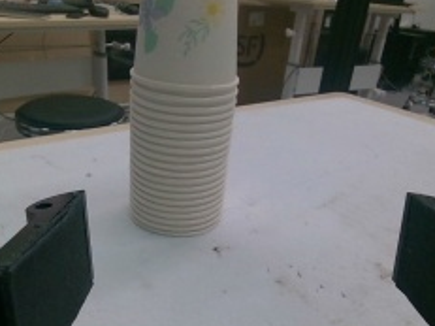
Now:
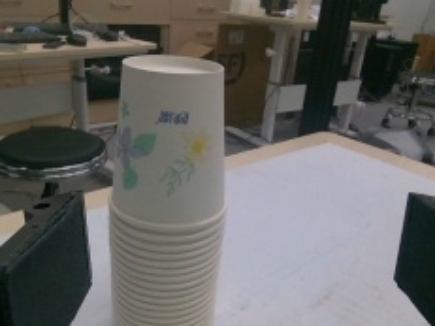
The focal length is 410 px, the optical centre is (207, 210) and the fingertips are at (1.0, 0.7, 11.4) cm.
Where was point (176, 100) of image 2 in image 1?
out of view
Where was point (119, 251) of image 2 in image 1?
[138, 118]
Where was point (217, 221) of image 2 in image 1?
[229, 90]
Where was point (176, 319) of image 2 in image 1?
[189, 188]
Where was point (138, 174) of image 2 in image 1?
[158, 35]
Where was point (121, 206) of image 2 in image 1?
[142, 72]
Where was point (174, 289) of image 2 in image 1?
[188, 155]
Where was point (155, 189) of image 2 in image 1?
[173, 48]
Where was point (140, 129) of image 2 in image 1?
out of view
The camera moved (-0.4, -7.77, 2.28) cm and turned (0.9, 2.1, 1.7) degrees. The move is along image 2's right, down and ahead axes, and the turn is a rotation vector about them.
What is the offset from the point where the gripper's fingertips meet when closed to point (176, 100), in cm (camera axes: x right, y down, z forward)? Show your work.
Same point in image 1: out of view, so can't triangulate
Depth by eye ~ 19.6 cm
Right of the camera = (x - centre x) * depth / focal length = (176 - 207) * 19.6 / 410 = -1.5 cm
Down from the camera = (y - centre y) * depth / focal length = (100 - 210) * 19.6 / 410 = -5.3 cm
From the fingertips = (right, down, depth) - fingertips = (-1.5, -5.3, 19.6) - (1.0, 0.7, 11.4) = (-2.5, -6.0, 8.2) cm
Between the fingers? no
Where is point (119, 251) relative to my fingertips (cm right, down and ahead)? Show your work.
Same point in image 1: (138, 118)
Lens distortion: small
With the camera's turn undone = (138, 118) rotated by (-0.9, -2.1, -1.7) degrees = (120, 126)
Disparity in y = 126 - 251 = -125 px
Pixels from centre = 126 - 210 = -84 px
Depth = (focal length * move down - pixels from centre * move ahead) / disparity = (410 * (-7.77) - (-84) * 2.28) / (-125) = (-3185.7 - (-191.52)) / (-125) = -2994.18 / (-125) = 24.0 cm
Right of the camera = (x - centre x) * depth / focal length = (119 - 207) * 24.0 / 410 = -5.2 cm
Down from the camera = (y - centre y) * depth / focal length = (251 - 210) * 24.0 / 410 = 2.4 cm
From the fingertips = (right, down, depth) - fingertips = (-5.2, 2.4, 24.0) - (1.0, 0.7, 11.4) = (-6.2, 1.7, 12.6) cm
Between the fingers? no
